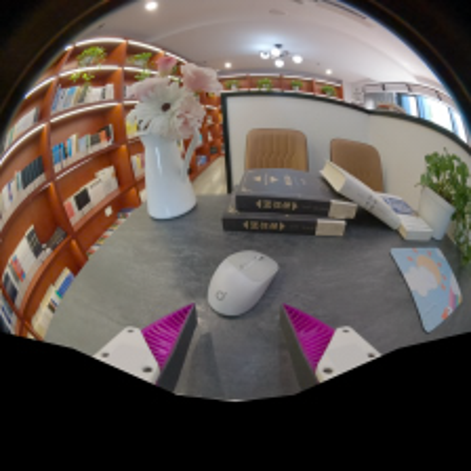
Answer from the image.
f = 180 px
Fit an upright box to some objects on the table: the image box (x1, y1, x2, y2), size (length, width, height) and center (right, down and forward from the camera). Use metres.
1. white computer mouse: [208, 250, 280, 315], [0.093, 0.058, 0.039], [0.009, 0.060, 0.224] m

